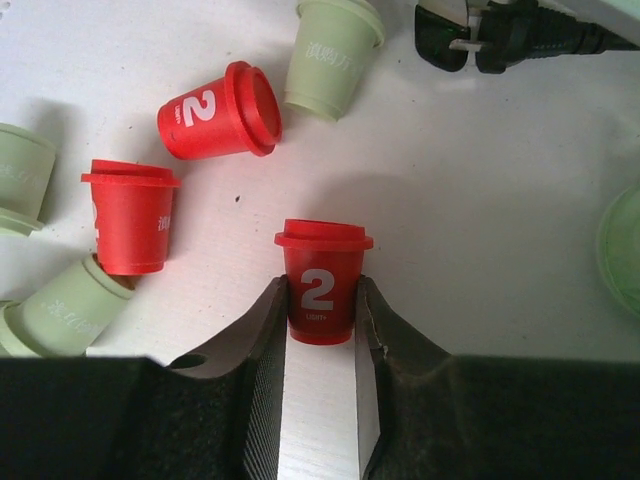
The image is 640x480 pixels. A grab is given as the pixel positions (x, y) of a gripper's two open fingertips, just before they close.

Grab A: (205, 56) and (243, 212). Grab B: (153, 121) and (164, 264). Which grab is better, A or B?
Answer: A

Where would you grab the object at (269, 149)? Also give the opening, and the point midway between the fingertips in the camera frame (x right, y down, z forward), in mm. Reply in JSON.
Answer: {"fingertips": [[212, 77], [245, 194]], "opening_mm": 54, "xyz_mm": [-39, -45, 164]}

